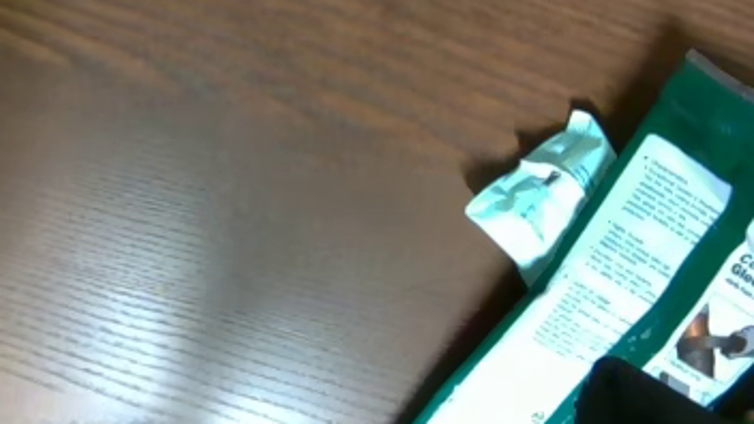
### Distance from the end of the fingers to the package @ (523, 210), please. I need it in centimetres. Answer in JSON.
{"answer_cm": 29.0}

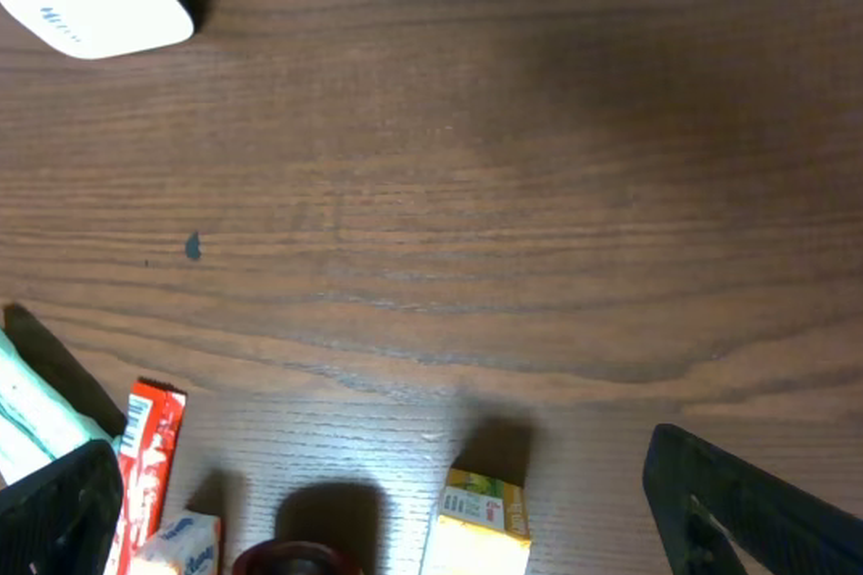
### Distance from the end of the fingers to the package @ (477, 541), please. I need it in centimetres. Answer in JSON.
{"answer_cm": 13.9}

